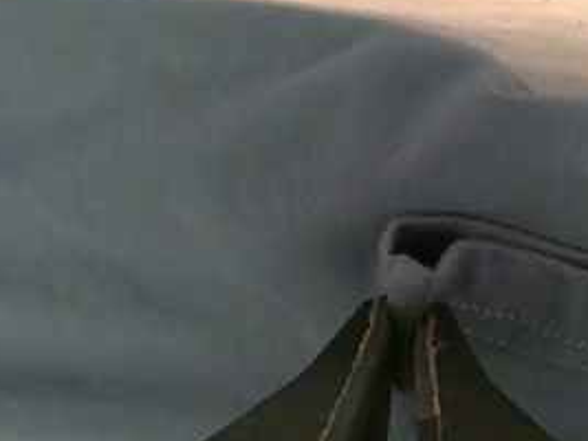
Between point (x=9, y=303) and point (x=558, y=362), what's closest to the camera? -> Point (x=558, y=362)
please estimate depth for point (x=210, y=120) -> 174 millimeters
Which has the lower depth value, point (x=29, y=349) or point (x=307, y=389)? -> Point (x=307, y=389)
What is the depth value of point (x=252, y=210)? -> 175 millimeters
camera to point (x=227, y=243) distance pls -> 180 millimeters
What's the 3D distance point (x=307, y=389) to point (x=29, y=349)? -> 121 millimeters
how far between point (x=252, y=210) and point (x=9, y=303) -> 65 millimeters
